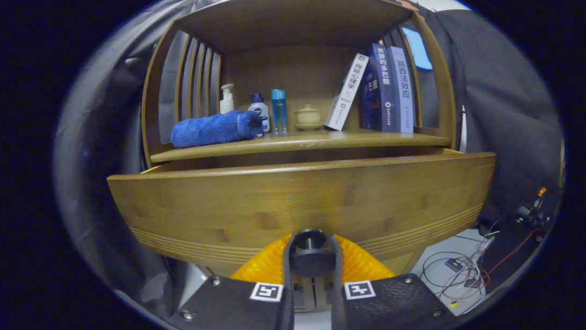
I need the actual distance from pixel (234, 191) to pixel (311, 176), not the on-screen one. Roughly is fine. 7 cm
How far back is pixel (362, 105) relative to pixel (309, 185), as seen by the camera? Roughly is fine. 31 cm
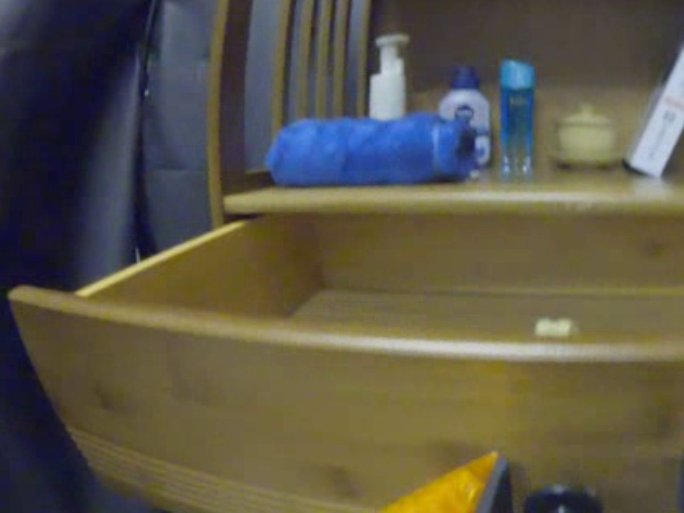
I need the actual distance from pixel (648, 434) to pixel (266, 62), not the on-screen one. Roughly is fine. 78 cm
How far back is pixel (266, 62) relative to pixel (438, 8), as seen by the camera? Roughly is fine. 12 cm
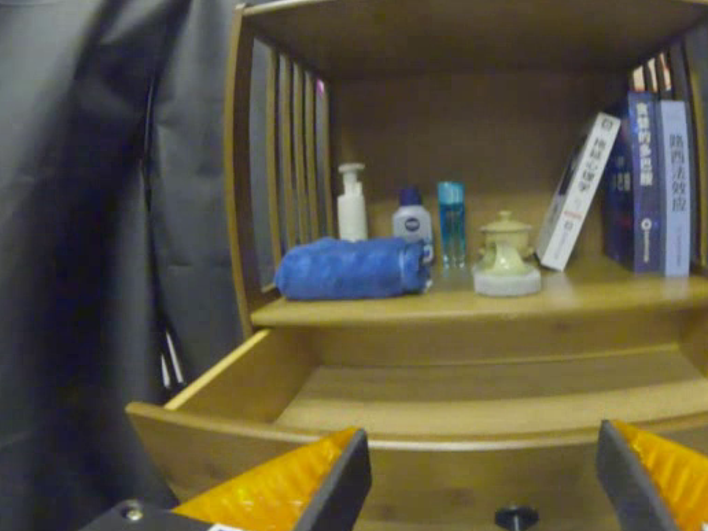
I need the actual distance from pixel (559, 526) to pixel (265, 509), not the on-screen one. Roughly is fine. 20 cm
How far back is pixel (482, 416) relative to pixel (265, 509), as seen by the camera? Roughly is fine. 32 cm
